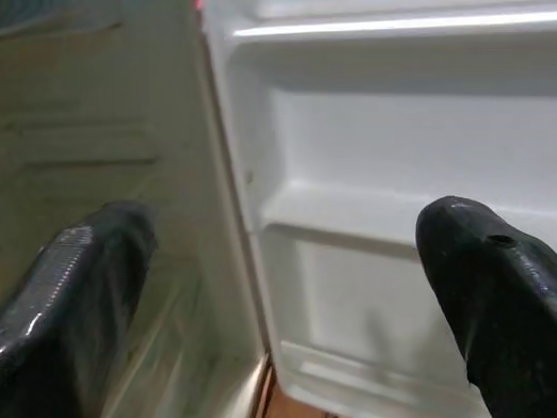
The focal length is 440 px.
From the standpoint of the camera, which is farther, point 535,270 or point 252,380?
point 252,380

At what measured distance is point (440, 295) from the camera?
3.76 inches

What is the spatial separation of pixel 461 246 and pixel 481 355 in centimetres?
2.0

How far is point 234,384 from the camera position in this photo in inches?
28.19

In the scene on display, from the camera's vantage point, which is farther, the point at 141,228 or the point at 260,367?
the point at 260,367

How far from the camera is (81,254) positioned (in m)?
0.068

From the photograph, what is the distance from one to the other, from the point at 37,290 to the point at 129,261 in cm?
2.3

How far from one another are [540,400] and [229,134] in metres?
0.338

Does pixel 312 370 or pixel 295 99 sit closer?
pixel 295 99

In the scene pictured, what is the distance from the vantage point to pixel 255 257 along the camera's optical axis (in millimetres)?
468

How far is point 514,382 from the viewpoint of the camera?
0.071 m

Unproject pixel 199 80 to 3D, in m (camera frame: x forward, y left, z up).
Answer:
(0.470, 0.088, 0.141)

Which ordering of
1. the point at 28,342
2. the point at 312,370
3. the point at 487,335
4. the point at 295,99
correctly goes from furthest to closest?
the point at 312,370
the point at 295,99
the point at 487,335
the point at 28,342

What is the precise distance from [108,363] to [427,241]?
71 mm

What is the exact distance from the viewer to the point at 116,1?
1.443 feet

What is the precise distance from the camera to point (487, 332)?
3.04 inches

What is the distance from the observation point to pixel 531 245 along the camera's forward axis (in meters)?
0.073

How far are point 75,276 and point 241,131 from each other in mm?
351

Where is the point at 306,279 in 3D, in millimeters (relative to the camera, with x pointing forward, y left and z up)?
(591, -38, -96)

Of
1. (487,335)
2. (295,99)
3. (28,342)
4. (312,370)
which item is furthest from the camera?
(312,370)

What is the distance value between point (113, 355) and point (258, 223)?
393mm

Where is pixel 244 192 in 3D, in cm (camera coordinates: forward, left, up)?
(42.8, 3.4, 1.6)

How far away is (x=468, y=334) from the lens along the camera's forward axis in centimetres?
8.4
